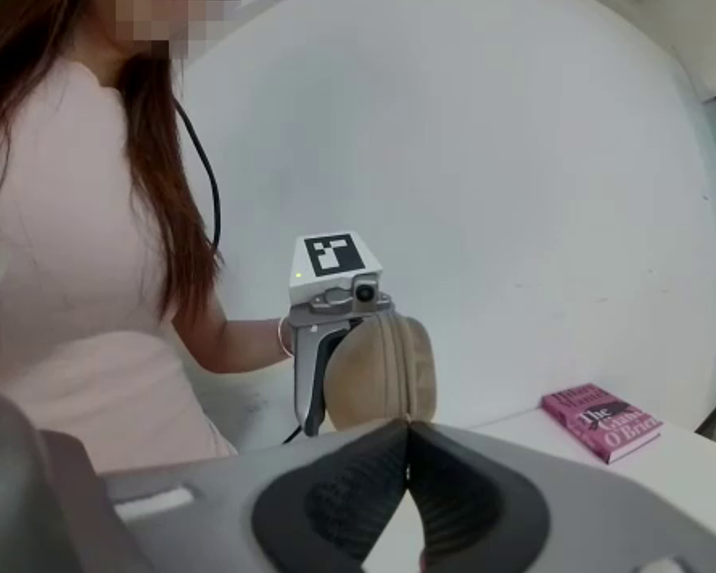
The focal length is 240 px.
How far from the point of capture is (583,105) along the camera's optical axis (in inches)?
18.82

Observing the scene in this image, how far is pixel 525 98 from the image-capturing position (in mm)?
488

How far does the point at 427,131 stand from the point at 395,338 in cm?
54.7

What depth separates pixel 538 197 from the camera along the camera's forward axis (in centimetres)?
47.7

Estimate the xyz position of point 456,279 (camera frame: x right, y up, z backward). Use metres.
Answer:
(0.204, 0.017, -0.481)

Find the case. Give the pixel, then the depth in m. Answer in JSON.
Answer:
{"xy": [382, 367], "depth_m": 0.128}

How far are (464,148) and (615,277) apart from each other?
0.57m

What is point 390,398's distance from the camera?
12.1cm

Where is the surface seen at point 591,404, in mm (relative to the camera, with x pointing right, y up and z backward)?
(519, -271, -356)

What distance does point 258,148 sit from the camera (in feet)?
1.68

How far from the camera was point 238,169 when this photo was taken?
512mm

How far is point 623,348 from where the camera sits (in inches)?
17.56

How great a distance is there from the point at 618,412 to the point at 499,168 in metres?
0.63

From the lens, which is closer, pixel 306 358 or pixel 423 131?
pixel 306 358

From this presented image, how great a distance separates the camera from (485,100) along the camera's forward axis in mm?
492

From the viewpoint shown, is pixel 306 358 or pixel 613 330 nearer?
pixel 306 358

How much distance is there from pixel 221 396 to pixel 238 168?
50.7 cm
